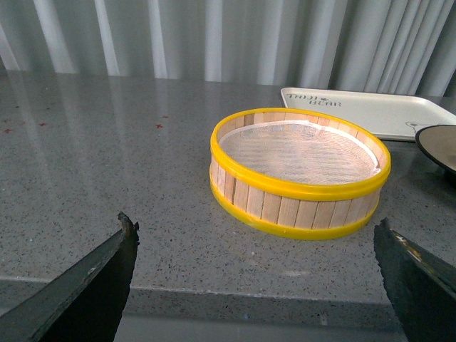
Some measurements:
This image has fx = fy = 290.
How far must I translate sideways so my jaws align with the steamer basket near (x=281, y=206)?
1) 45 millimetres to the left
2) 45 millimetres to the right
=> 2)
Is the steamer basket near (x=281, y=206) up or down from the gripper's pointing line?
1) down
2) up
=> 1)
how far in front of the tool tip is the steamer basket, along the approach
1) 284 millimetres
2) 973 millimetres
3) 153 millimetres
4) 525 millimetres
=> 3)
